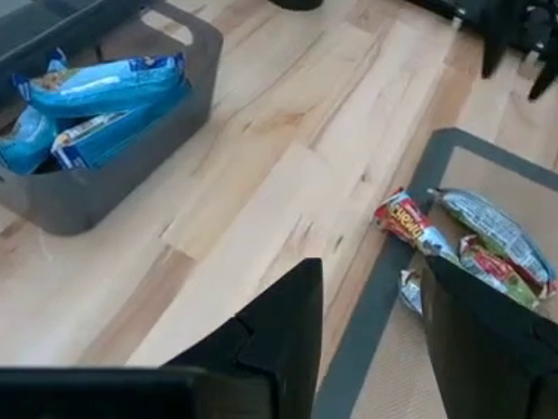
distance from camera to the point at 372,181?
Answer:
43.2 cm
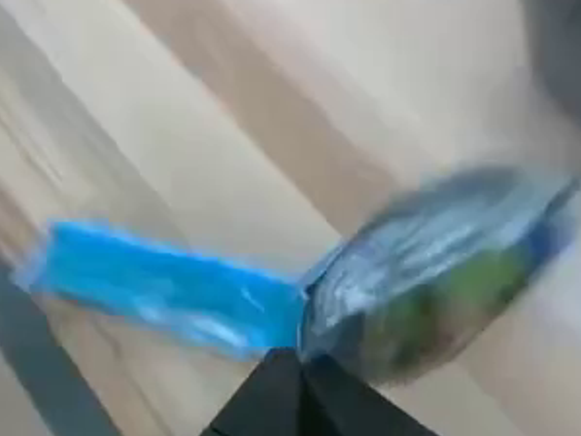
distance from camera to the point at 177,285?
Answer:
23.4 cm
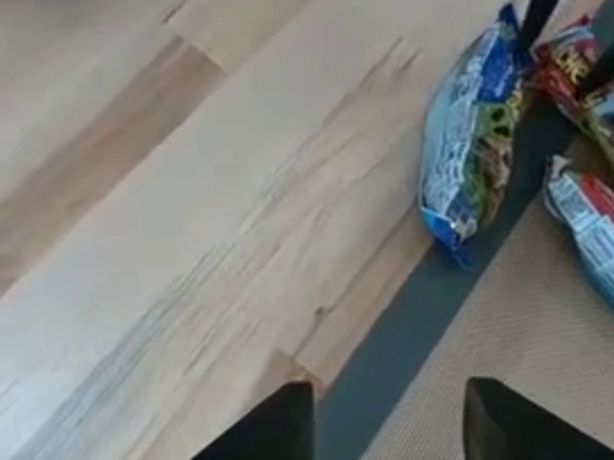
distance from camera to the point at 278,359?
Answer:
28.7 cm
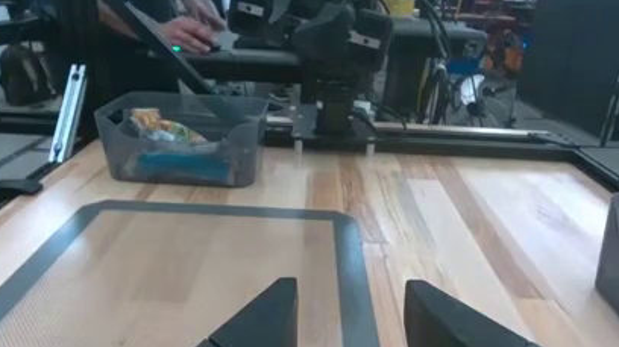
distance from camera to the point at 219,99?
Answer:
66.9 cm
